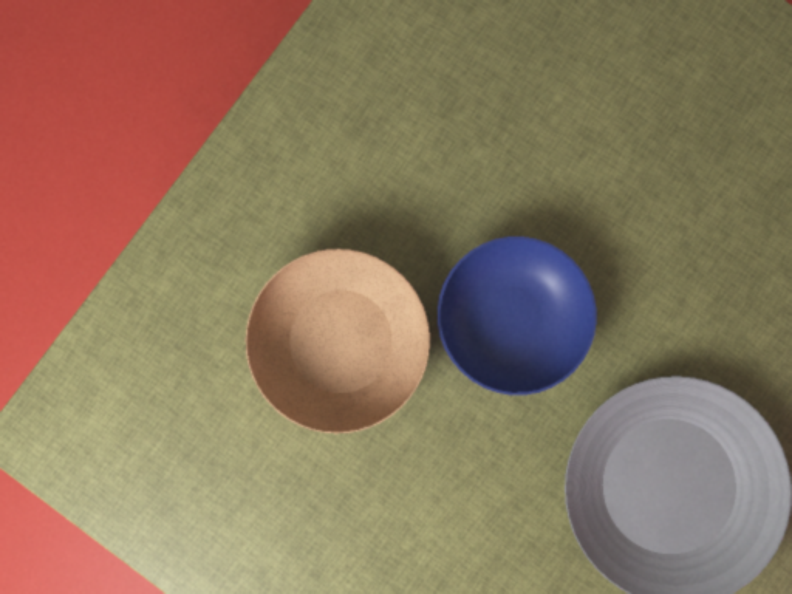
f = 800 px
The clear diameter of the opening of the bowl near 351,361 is 8 inches.
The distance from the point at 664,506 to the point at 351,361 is 15 inches.
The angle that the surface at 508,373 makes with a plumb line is 50°.
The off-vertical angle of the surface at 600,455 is 62°.
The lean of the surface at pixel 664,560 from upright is 63°.
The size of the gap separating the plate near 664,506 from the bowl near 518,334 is 2 inches.
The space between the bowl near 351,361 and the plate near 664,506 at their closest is 7 inches.
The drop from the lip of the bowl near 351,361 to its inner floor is 2 inches.
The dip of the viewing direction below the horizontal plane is 86°.
